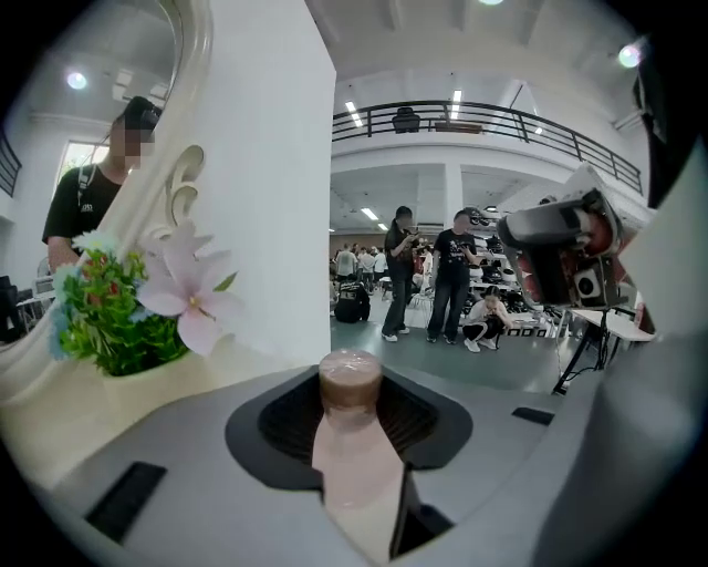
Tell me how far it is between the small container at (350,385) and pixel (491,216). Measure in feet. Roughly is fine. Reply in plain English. About 9 feet.
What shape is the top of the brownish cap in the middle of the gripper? The top of the cap is round.
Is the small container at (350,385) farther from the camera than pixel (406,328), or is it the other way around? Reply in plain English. I think pixel (406,328).
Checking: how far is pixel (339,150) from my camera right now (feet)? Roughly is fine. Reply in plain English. Around 7 feet.
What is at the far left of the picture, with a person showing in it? It is a mirror with a pale, ornate frame.
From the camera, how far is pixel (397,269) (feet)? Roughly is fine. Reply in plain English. Roughly 7 feet from the viewpoint.
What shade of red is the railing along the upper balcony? The railing is black, not red.
